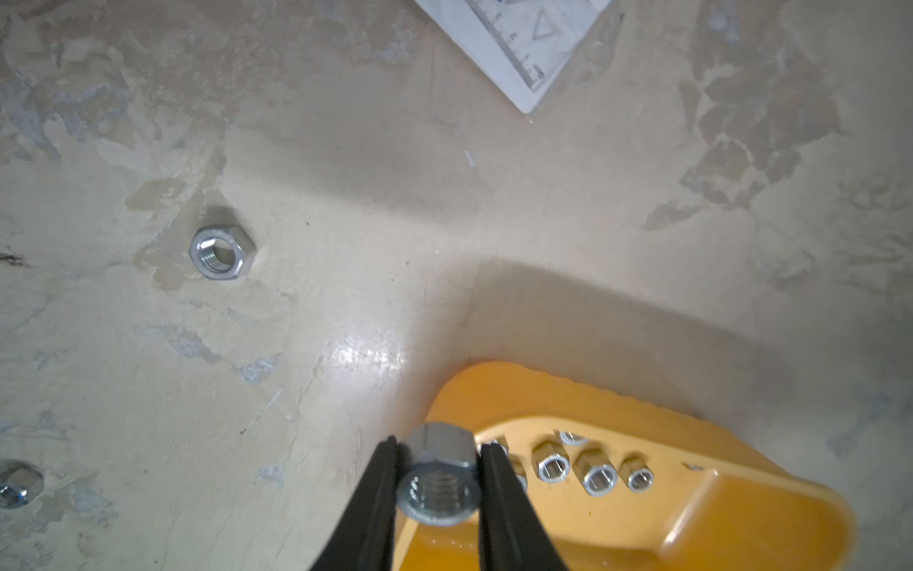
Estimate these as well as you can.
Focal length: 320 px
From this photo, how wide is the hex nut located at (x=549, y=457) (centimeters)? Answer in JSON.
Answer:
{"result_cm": 2.2}
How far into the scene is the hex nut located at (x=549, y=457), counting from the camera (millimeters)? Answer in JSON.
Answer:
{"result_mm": 202}
